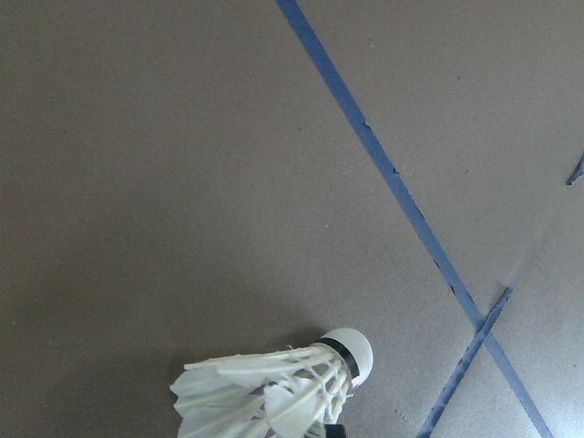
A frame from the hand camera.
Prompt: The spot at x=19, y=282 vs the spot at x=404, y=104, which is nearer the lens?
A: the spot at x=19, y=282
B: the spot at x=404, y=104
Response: A

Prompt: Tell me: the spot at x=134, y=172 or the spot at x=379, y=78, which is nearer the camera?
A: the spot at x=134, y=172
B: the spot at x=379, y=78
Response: A

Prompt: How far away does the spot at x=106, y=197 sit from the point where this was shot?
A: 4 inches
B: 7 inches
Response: B

